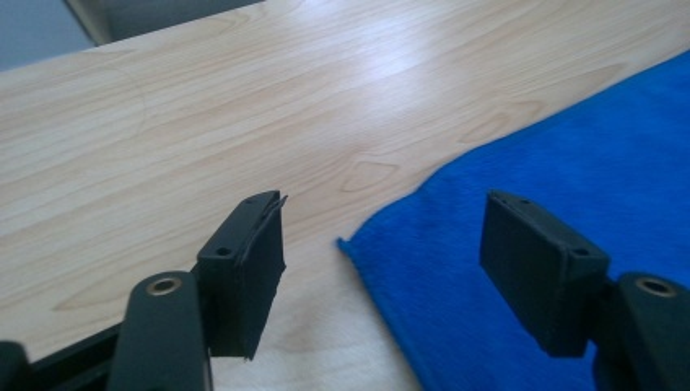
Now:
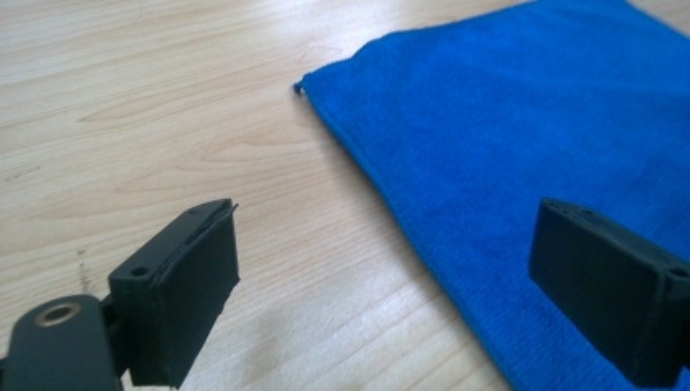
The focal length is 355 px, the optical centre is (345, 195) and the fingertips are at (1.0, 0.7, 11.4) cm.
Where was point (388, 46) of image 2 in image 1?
[466, 171]
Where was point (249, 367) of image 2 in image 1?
out of view
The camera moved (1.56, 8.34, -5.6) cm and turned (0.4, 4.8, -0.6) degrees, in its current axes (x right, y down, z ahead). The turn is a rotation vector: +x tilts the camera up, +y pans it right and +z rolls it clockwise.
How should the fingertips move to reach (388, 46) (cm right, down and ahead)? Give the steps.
In image 1: (466, 171)
Lens distortion: small
Without the rotation = (466, 171) rotated by (-0.4, -4.8, 0.6) degrees = (434, 175)
Shift in y = 175 − 46 = 129 px
Pixels from centre = 175 − 195 = -20 px
Depth = (focal length × move down − pixels from centre × move ahead) ÷ shift = (355 × 8.34 − (-20) × (-5.6)) ÷ 129 = (2960.7 − 112) ÷ 129 = 2848.7 ÷ 129 = 22.1 cm
Right of the camera = (x − centre x) × depth ÷ focal length = (388 − 345) × 22.1 ÷ 355 = 2.7 cm
Down from the camera = (y − centre y) × depth ÷ focal length = (46 − 195) × 22.1 ÷ 355 = -9.3 cm
From the fingertips = (right, down, depth) − fingertips = (2.7, -9.3, 22.1) − (1.0, 0.7, 11.4) = (1.7, -10.0, 10.7) cm
Between the fingers? no
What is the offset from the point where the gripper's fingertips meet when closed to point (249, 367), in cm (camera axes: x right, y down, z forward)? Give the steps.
In image 1: out of view, so can't triangulate
Depth by eye ≈ 12.4 cm
Right of the camera = (x − centre x) × depth ÷ focal length = (249 − 345) × 12.4 ÷ 355 = -3.4 cm
Down from the camera = (y − centre y) × depth ÷ focal length = (367 − 195) × 12.4 ÷ 355 = 6.0 cm
From the fingertips = (right, down, depth) − fingertips = (-3.4, 6.0, 12.4) − (1.0, 0.7, 11.4) = (-4.4, 5.3, 1.0) cm
Between the fingers? no
